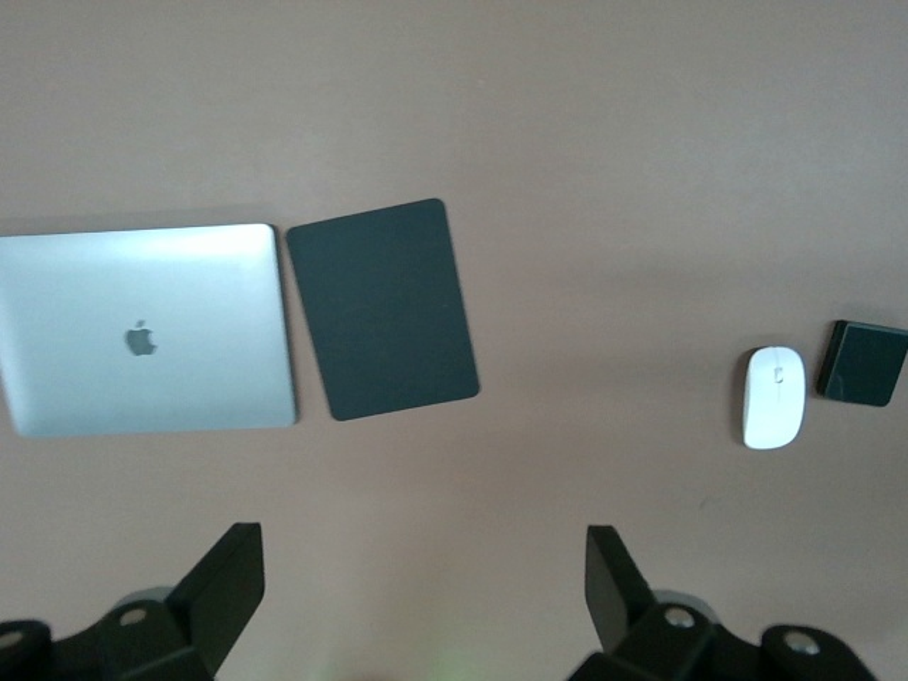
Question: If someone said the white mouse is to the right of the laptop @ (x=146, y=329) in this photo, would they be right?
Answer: yes

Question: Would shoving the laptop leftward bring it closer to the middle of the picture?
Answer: no

